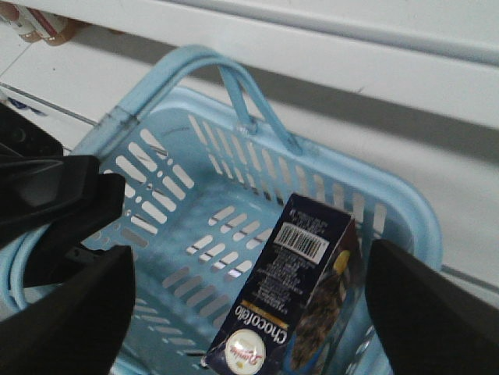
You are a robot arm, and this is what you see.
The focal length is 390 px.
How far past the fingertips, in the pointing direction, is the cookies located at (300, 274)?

Approx. 8.6 cm

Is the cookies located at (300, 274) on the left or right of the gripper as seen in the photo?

Right

